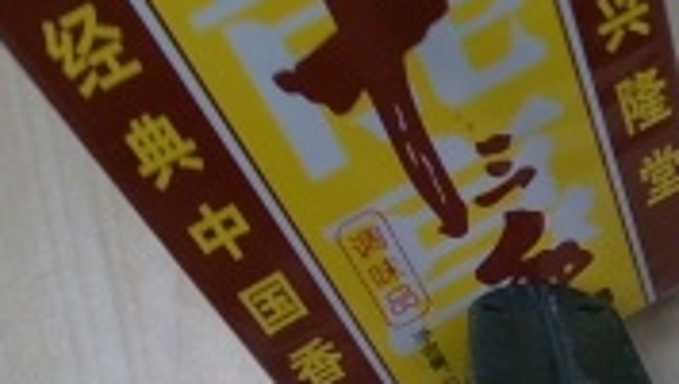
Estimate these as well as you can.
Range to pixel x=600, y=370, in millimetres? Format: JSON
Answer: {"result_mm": 74}
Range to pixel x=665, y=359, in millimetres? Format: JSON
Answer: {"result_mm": 115}
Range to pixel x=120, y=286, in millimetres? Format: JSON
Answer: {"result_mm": 150}
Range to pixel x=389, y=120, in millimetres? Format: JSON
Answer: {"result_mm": 91}
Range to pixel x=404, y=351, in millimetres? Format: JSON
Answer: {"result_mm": 96}
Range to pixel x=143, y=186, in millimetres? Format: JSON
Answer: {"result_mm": 88}
